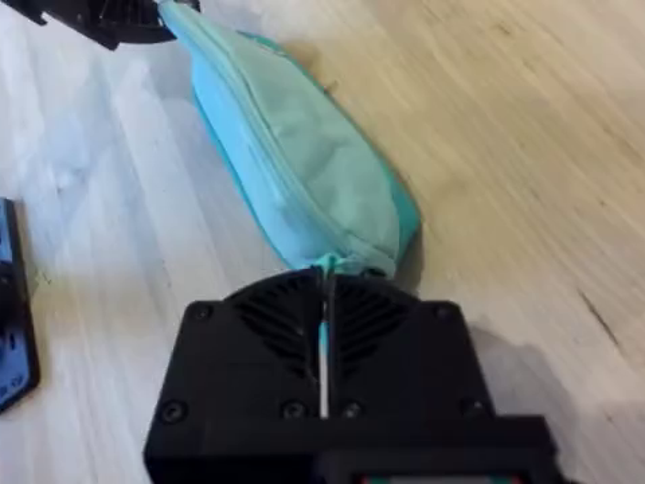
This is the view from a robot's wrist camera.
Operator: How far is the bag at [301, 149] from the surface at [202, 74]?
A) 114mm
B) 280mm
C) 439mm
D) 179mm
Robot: A
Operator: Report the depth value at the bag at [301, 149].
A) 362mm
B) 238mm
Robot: B
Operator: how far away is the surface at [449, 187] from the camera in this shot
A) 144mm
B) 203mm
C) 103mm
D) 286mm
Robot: D
